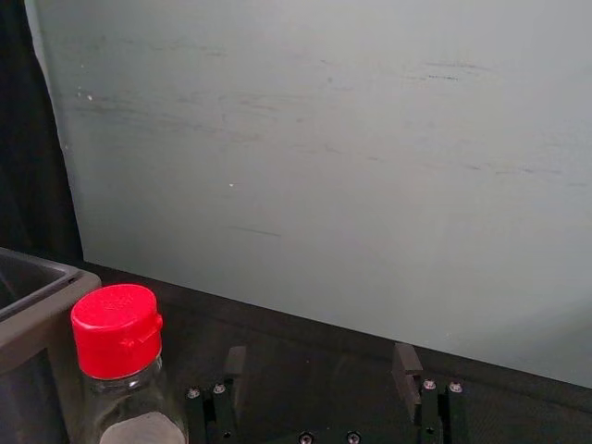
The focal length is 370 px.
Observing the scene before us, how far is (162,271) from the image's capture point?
85.5cm

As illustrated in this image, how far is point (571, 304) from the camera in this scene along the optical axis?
605mm

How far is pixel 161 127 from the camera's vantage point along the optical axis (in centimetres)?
72.2

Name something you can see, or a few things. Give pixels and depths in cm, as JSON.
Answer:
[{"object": "bottle", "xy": [117, 337], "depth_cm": 12.3}]

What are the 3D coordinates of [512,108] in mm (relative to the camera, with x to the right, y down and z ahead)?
(321, -169, 532)

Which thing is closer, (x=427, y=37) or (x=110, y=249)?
(x=427, y=37)

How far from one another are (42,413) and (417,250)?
1.957 feet

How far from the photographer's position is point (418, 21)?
0.530 m

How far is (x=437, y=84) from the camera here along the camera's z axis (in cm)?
55.2

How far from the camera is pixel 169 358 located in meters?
0.345

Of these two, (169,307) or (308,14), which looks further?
(308,14)

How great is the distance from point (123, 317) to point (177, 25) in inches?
25.91

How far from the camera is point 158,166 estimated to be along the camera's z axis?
0.757 metres

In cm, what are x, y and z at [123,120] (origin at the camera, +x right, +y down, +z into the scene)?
(-35.2, -21.0, 74.3)

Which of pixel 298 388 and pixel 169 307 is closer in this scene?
pixel 298 388

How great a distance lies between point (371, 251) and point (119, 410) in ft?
1.917

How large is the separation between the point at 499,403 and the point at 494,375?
0.034 meters

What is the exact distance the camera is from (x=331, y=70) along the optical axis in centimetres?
59.1
